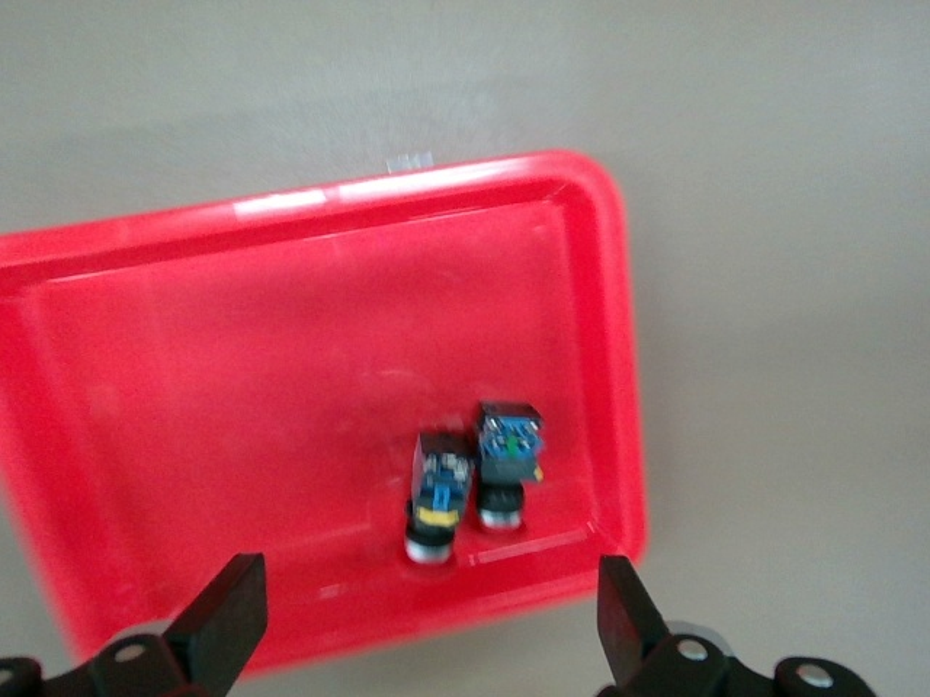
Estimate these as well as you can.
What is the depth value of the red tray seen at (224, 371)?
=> Approximately 30.7cm
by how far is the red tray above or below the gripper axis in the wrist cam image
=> Up 4.1cm
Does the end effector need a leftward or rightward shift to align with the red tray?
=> Left
